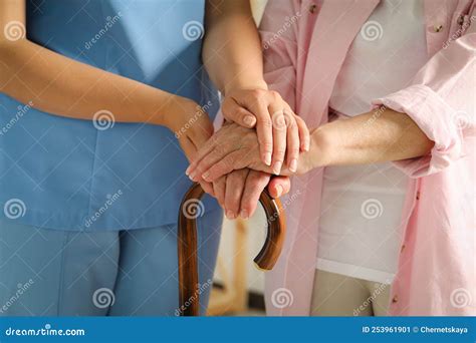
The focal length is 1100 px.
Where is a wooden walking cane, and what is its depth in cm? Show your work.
Pixel: (191, 245)
Edges: (179, 268), (281, 208)
Apparent size = sqrt((281 - 179)^2 + (268 - 208)^2) = 118 px
Actual size: about 14.0 cm
Depth = focal length * actual size / apparent size = 1100 * 14.0 / 118 = 130.5 cm
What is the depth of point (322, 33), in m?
1.445
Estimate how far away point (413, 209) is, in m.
1.420
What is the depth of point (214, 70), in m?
1.429
